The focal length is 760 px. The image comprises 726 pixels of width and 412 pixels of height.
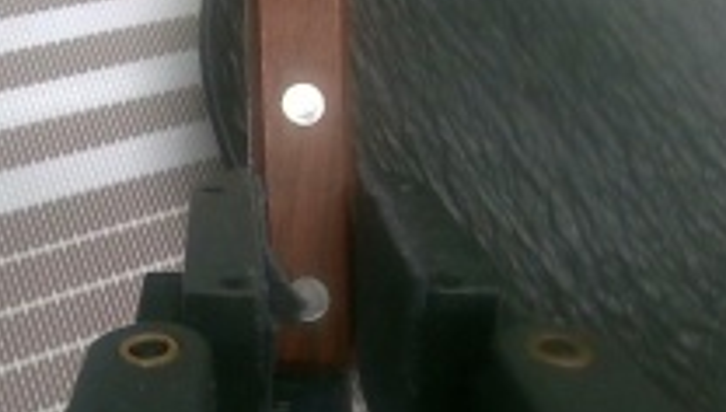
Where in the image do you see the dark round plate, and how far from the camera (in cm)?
(609,134), 24.7 cm

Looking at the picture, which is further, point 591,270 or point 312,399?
point 591,270

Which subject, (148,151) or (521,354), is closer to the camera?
(521,354)

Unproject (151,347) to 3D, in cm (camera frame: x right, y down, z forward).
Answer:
(-2.1, 1.4, 7.3)

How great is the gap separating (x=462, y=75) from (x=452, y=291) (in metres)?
0.165

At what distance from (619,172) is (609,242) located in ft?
0.081

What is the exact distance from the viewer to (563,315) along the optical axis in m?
0.211

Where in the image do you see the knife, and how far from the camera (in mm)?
[294, 68], 103 mm

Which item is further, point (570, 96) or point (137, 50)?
point (570, 96)

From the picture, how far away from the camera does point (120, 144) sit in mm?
195

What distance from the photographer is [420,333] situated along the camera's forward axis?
80mm

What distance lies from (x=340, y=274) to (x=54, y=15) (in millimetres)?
146

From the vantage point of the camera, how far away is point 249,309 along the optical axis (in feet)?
0.254

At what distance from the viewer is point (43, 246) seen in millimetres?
176

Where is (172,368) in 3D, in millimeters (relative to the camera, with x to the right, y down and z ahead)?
(-18, 15, 69)

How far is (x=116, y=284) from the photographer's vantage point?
17.9 centimetres

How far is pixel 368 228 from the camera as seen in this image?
0.322ft

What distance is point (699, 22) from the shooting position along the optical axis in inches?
10.78

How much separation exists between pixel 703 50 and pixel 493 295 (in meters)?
0.220
